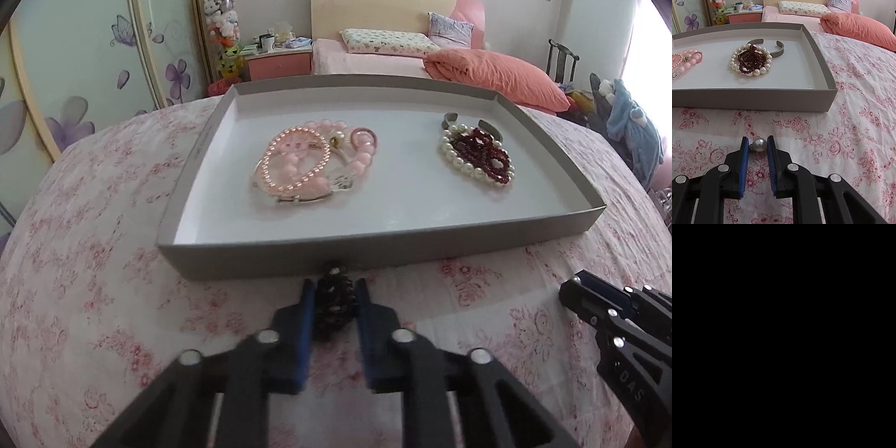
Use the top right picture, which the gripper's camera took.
shallower of the orange quilt @ (860, 27) and the single grey pearl @ (759, 144) - The single grey pearl
distance the single grey pearl @ (759, 144) to point (715, 6) - 214.8 cm
point (848, 121) camera range - 15.4 cm
closer to camera (point (715, 6) vs point (860, 64)) - Point (860, 64)
camera proximity point (856, 161) vs point (861, 128) - Point (856, 161)
viewer distance to point (752, 67) - 18.0 cm
point (713, 90) z distance from camera - 11.9 cm
